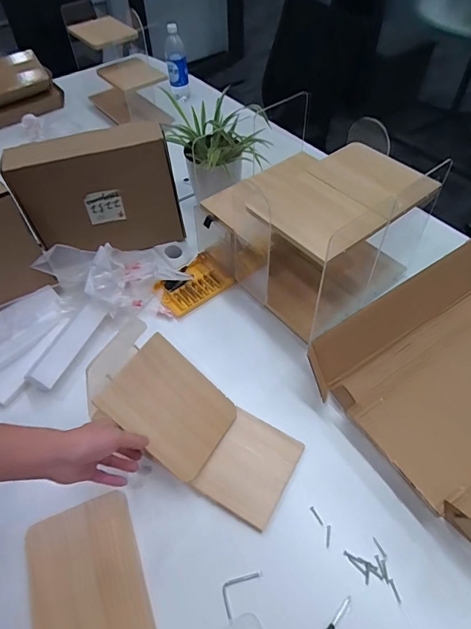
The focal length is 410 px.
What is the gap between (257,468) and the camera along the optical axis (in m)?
0.675

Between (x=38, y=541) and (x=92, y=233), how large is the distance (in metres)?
0.651

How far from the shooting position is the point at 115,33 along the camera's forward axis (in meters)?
1.330

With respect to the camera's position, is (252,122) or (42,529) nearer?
(42,529)

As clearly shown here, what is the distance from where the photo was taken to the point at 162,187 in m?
0.902

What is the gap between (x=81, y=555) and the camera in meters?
0.623

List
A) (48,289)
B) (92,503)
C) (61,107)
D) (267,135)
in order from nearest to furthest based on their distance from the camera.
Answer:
(92,503) → (48,289) → (267,135) → (61,107)

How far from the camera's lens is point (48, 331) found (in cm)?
86.4

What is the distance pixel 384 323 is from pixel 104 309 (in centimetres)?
57.0

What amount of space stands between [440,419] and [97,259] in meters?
0.737

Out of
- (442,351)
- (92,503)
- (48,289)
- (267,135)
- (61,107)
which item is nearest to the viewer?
(92,503)

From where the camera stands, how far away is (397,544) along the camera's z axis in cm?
60.3

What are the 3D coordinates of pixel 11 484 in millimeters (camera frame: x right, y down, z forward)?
(-352, 267, 638)

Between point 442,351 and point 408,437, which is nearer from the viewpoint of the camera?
point 408,437

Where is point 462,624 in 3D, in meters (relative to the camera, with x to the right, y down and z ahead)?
(0.302, 0.411, 0.541)

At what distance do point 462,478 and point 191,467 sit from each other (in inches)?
17.16

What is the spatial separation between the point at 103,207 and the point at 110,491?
601 mm

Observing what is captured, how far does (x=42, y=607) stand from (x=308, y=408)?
0.507 metres

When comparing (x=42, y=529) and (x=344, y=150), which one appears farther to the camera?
(x=344, y=150)

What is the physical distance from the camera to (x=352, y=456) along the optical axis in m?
0.682

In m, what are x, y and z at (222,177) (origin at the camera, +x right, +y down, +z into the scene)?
(-0.031, -0.332, 0.990)

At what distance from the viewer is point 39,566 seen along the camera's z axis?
2.005ft

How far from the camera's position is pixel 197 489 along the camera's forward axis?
0.649 metres
